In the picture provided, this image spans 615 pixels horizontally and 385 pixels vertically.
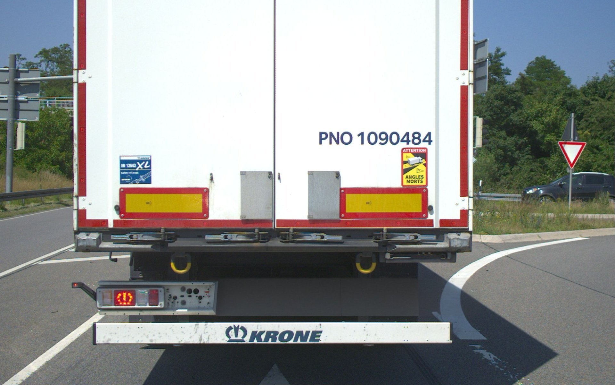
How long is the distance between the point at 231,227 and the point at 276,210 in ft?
1.29

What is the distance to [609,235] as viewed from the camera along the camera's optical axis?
27.8 meters

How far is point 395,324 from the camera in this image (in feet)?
30.6

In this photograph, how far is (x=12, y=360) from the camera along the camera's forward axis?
354 inches

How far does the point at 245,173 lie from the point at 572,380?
3.00m

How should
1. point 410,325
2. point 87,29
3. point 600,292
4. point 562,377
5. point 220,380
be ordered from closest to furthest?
1. point 87,29
2. point 220,380
3. point 562,377
4. point 410,325
5. point 600,292

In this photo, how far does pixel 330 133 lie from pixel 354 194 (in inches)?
17.7

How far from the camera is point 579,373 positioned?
8604 millimetres

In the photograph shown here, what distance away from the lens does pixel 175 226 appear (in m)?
6.95

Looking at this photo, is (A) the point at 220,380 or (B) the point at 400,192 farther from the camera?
(A) the point at 220,380

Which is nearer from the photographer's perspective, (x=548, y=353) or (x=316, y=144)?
(x=316, y=144)

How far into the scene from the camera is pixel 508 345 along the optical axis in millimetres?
9987

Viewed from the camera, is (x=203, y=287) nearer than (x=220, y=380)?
No

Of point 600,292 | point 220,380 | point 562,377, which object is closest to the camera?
point 220,380

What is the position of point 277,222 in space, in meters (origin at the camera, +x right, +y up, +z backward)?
(-0.19, -0.22, -7.25)

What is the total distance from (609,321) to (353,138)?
5.46 metres

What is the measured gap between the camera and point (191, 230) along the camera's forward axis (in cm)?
696

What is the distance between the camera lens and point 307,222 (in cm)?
735

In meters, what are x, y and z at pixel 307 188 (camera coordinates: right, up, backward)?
(0.01, 0.00, -7.35)

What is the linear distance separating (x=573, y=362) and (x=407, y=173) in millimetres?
2814

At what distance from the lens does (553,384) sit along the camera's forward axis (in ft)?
26.7

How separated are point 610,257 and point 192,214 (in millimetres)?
15386

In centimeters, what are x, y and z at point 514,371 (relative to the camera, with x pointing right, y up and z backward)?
(166, -143, -869)
